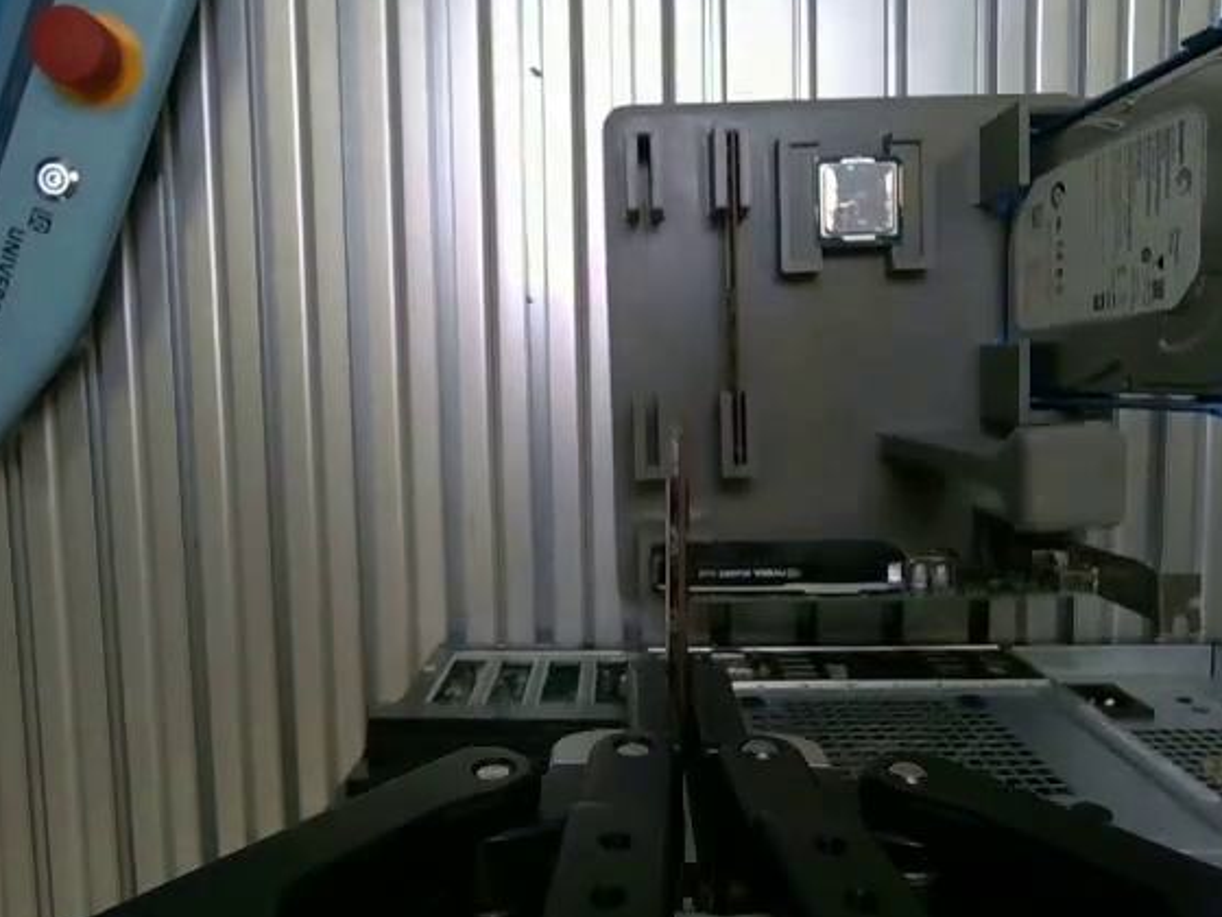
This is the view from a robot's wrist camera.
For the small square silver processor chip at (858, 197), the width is 1.3 inches.
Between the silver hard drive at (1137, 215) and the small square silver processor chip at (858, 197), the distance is 4.2 inches.
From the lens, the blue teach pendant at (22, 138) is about 13.3 inches away.
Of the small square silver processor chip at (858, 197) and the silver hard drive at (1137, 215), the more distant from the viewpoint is the small square silver processor chip.
